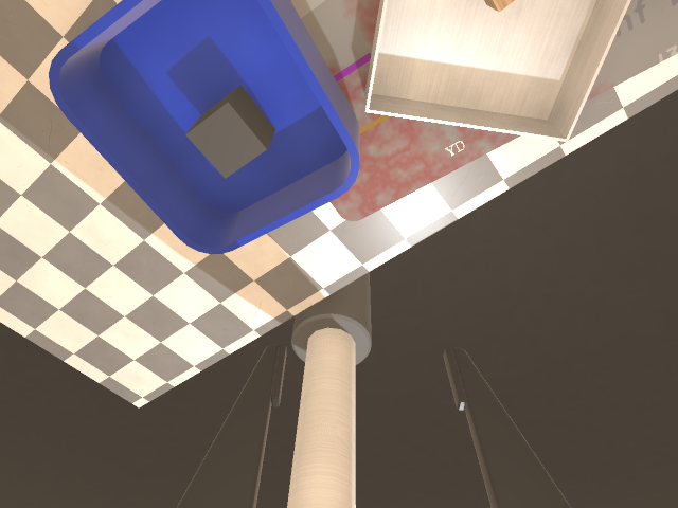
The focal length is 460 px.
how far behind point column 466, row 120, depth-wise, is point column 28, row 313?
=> 184 millimetres
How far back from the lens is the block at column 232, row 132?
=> 343 millimetres
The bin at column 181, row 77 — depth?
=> 364 millimetres
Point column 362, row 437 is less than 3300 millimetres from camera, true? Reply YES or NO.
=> YES
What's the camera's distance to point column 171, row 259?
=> 475 millimetres
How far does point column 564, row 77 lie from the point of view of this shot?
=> 353 millimetres
